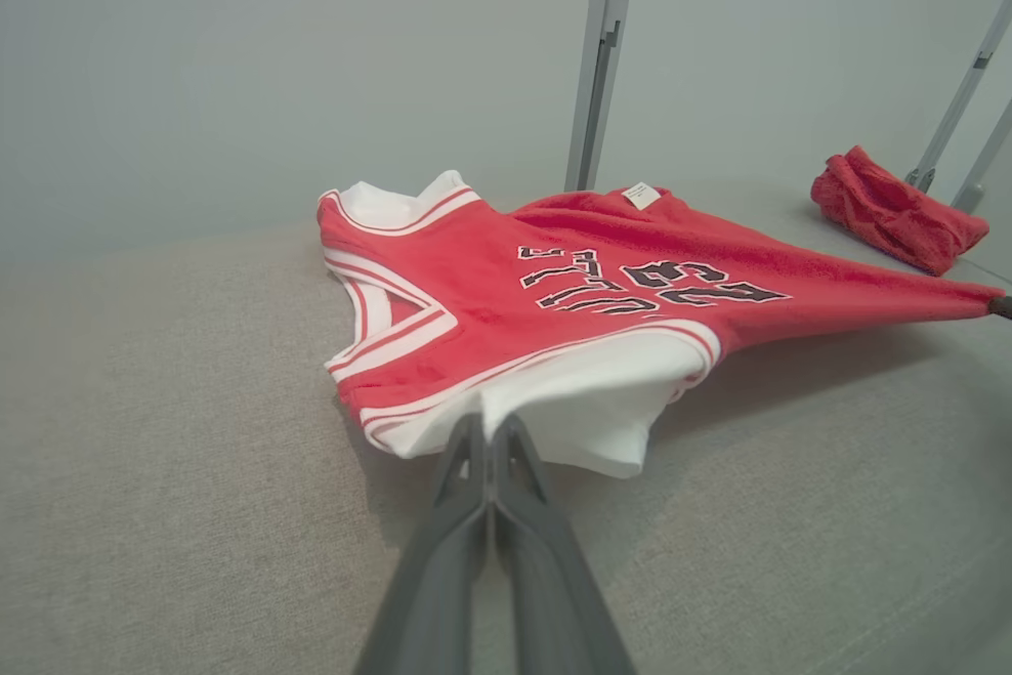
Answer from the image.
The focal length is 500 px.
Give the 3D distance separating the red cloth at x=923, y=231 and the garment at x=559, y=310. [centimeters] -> 37.2 cm.
